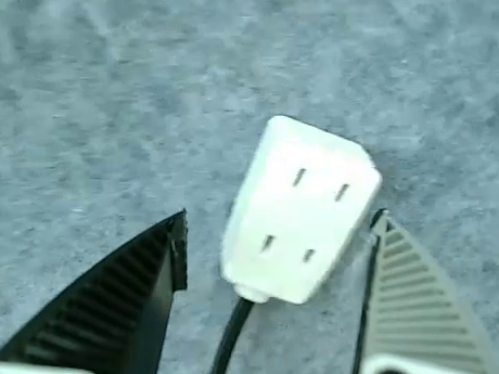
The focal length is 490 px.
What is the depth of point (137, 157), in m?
0.14
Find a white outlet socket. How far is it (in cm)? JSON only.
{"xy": [301, 207], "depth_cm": 12.9}
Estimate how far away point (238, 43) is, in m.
0.13
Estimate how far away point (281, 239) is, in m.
0.13
